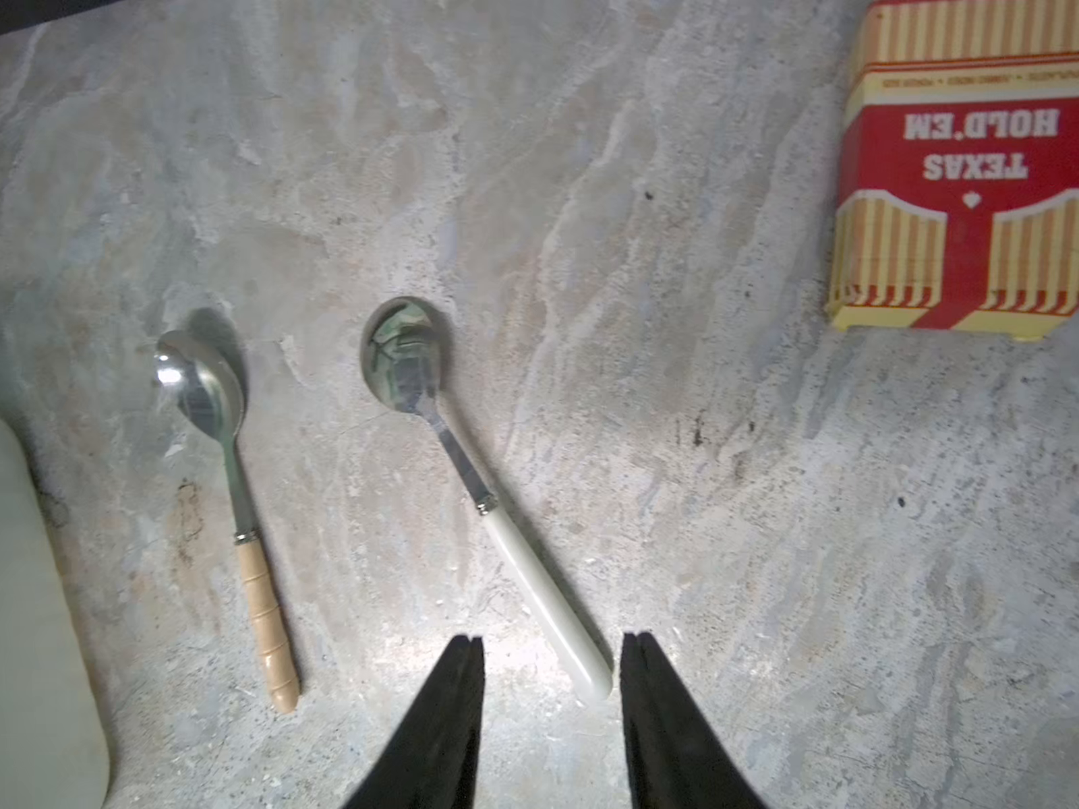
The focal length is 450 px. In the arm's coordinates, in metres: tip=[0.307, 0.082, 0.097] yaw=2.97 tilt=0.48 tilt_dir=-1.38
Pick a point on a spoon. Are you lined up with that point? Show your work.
Spoon: at (403, 344)
Going straight down, the gripper lands at: (582, 529)
Gap right in the image ≈ -0.075 m
Gap up in the image ≈ 0.069 m
Image right, in the arm's axes = (cos(yaw), sin(yaw)) = (cos(2.97), sin(2.97)) = (-0.985, 0.171)
Image up, in the arm's axes = (-sin(yaw), cos(yaw)) = (-0.171, -0.985)
Move = gap right × image right + gap up × image up = -0.075 × (-0.985, 0.171) + 0.069 × (-0.171, -0.985) = (0.062, -0.081) m
Goal = tip + move = (0.307, 0.082) + (0.062, -0.081) = (0.369, 0.001) m
Distance to move = √(0.062² + (-0.081)²) = 0.102 m
Lined up (within 0.02 m)? 0.102 ≥ 0.02, so no
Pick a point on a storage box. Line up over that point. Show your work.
Storage box: at (978, 79)
Going straight down, the gripper lands at: (582, 529)
Gap right in the image ≈ 0.121 m
Gap up in the image ≈ 0.141 m
Image right, in the arm's axes = (cos(yaw), sin(yaw)) = (cos(2.97), sin(2.97)) = (-0.985, 0.171)
Image up, in the arm's axes = (-sin(yaw), cos(yaw)) = (-0.171, -0.985)
Move = gap right × image right + gap up × image up = 0.121 × (-0.985, 0.171) + 0.141 × (-0.171, -0.985) = (-0.143, -0.118) m
Goal = tip + move = (0.307, 0.082) + (-0.143, -0.118) = (0.164, -0.036) m
Distance to move = √((-0.143)² + (-0.118)²) = 0.185 m
Lined up before the move (within 0.02 m)? 0.185 ≥ 0.02, so no
